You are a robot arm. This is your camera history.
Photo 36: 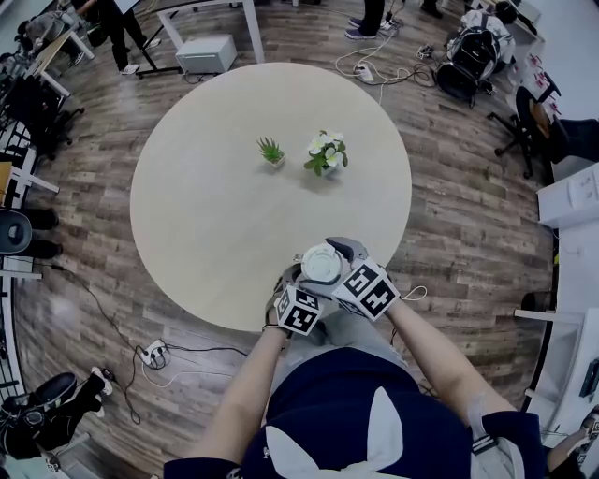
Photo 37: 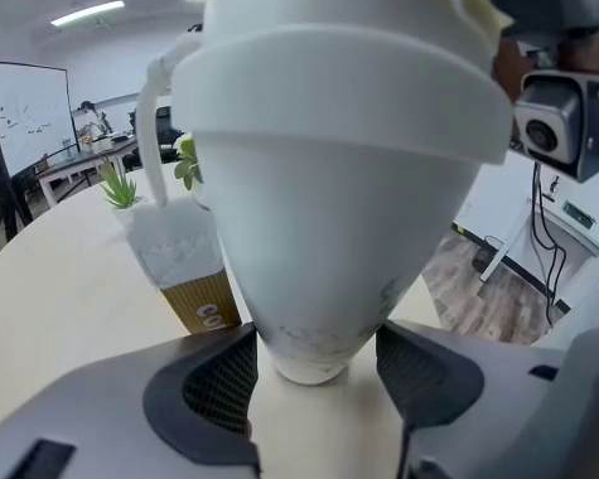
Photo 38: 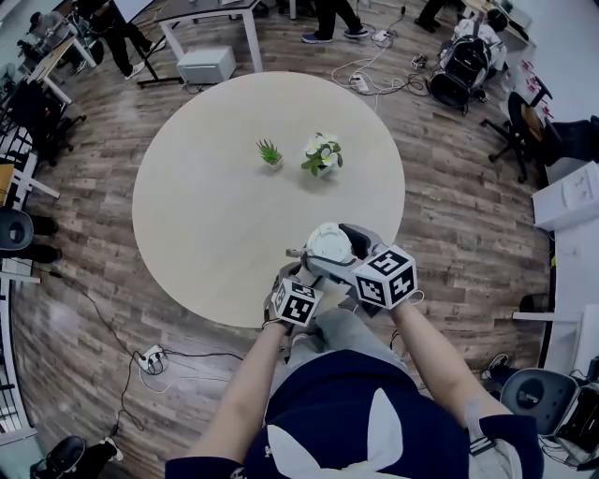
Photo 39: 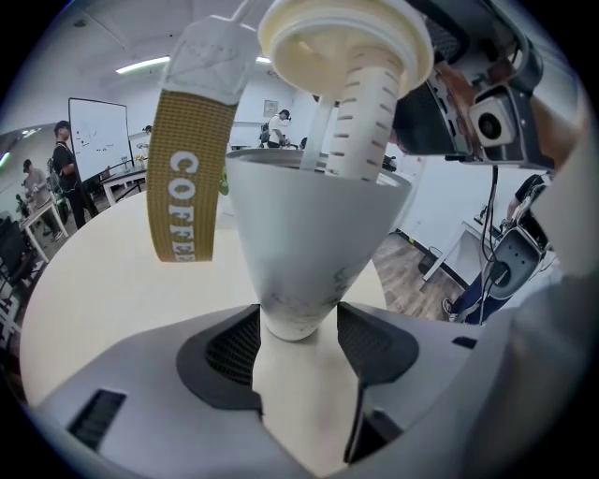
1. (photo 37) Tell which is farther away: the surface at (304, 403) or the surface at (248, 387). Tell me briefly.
Probably the surface at (304, 403).
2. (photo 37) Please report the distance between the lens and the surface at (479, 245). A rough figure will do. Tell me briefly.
About 1543 mm from the camera.
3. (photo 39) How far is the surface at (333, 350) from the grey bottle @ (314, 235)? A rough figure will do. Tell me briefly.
Approximately 154 mm.
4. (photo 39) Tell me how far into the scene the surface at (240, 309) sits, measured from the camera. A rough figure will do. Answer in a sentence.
That's 95 mm.
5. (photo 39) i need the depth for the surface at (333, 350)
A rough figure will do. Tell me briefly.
About 129 mm.
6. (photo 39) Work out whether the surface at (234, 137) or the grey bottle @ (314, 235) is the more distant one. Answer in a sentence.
The surface at (234, 137) sits farther back.
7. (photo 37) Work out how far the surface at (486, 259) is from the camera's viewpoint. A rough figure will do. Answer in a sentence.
It's 1254 mm away.
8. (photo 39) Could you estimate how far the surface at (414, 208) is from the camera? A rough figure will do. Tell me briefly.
1702 mm from the camera.
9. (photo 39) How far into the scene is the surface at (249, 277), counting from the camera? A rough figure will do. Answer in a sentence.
The surface at (249, 277) sits about 200 mm away.
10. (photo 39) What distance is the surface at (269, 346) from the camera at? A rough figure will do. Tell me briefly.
Roughly 128 mm from the viewpoint.
